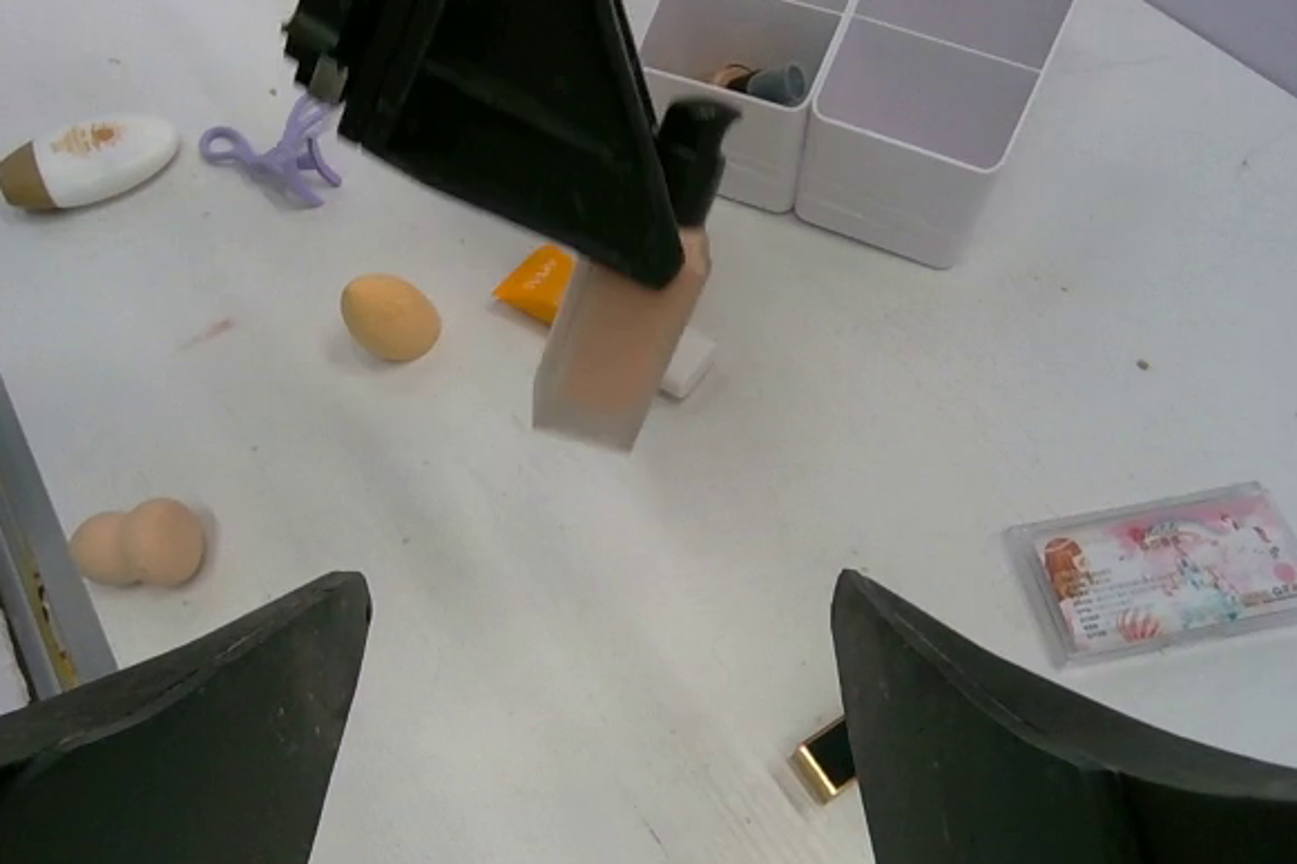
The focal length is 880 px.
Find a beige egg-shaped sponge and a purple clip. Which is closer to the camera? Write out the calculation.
Beige egg-shaped sponge: at (394, 320), depth ≈ 42.4 cm
Purple clip: at (293, 152), depth ≈ 50.1 cm
Depths: 42.4 < 50.1
Answer: beige egg-shaped sponge
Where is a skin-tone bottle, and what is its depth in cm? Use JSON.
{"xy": [617, 331], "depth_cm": 23.2}
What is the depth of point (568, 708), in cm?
36.4
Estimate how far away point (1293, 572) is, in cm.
36.3
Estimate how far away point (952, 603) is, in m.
0.38
